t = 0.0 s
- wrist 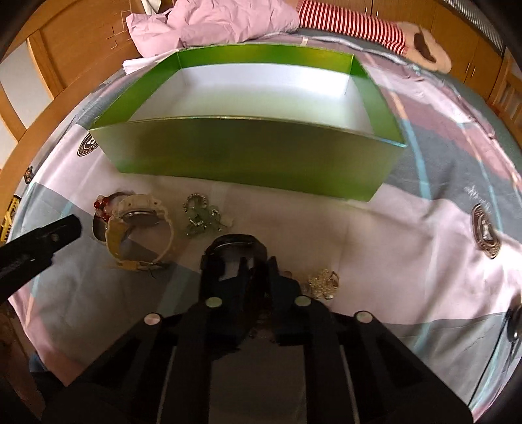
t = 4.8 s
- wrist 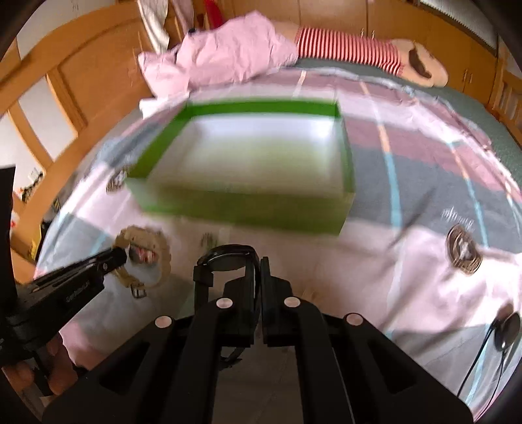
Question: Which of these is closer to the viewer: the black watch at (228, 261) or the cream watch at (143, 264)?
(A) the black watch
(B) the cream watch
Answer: A

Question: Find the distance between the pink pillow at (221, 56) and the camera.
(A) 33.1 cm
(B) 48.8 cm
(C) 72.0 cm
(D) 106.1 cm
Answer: B

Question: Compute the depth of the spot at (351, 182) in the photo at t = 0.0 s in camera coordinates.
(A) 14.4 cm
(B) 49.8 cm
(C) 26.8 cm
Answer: A

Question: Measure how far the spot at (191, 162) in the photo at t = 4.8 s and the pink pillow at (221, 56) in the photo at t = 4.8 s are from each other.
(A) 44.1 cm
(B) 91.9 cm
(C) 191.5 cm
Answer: A

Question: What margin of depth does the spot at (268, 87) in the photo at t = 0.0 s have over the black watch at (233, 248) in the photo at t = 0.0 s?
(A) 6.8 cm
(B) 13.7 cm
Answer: B

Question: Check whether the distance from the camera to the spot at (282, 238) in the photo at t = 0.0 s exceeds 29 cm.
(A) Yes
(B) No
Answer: B

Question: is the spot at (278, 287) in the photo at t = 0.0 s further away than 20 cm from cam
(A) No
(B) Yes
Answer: A

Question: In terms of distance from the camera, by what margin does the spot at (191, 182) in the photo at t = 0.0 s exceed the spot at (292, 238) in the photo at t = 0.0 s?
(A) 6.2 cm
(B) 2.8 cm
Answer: B

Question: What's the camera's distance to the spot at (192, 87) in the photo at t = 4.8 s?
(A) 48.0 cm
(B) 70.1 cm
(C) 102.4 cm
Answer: A

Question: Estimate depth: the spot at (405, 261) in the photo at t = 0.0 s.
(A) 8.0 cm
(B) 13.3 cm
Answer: B

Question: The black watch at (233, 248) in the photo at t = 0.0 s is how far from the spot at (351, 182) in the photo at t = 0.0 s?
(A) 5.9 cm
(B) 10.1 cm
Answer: B

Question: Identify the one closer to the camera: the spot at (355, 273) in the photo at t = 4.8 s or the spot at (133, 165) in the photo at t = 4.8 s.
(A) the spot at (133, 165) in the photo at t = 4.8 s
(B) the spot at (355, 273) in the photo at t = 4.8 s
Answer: B

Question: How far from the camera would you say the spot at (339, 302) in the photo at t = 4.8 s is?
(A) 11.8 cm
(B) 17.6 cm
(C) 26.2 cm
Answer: B

